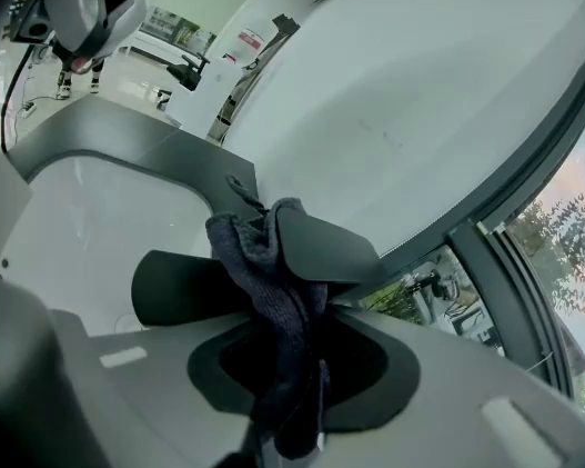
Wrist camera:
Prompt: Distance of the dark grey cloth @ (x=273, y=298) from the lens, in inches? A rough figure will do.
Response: about 3 in

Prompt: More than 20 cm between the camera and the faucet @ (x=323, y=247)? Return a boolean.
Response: false

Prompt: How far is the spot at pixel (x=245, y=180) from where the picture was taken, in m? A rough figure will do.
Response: about 0.40 m

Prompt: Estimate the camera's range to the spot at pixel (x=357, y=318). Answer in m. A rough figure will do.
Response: about 0.08 m

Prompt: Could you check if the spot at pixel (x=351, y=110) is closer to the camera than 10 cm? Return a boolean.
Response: false

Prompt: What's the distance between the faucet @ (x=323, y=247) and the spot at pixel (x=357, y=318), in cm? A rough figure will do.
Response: about 5 cm

